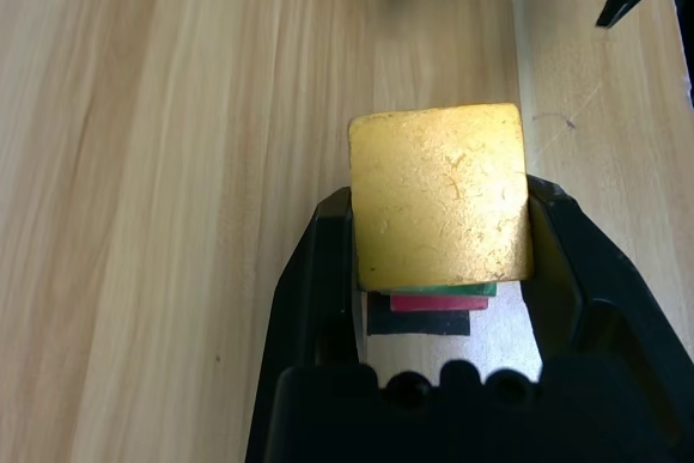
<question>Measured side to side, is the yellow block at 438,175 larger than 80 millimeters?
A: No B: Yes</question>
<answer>A: No</answer>
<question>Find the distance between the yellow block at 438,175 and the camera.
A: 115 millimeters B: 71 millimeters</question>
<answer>A: 115 millimeters</answer>
